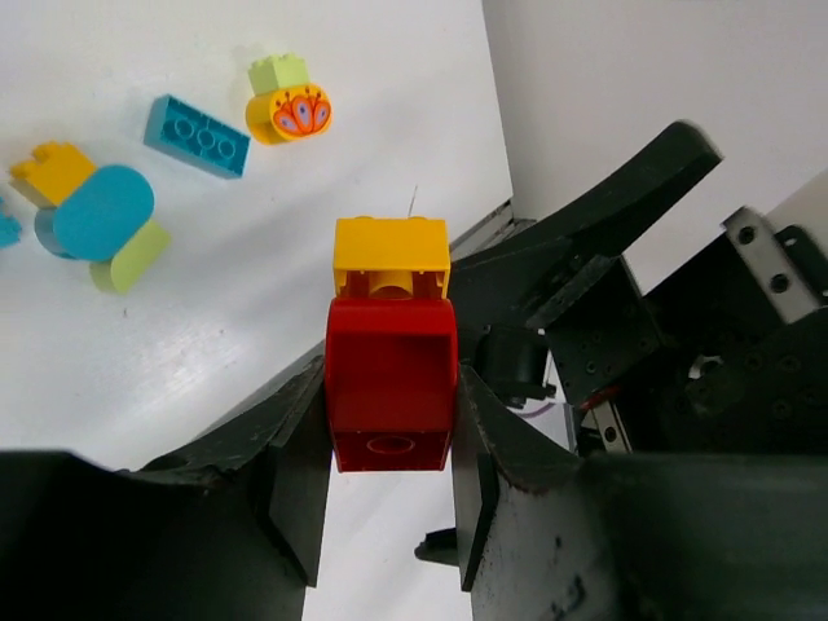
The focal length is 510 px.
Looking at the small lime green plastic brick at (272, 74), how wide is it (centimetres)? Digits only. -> 2.3
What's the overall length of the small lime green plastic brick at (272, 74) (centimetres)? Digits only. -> 4.2
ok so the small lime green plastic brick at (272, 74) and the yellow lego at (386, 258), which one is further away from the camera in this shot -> small lime green plastic brick
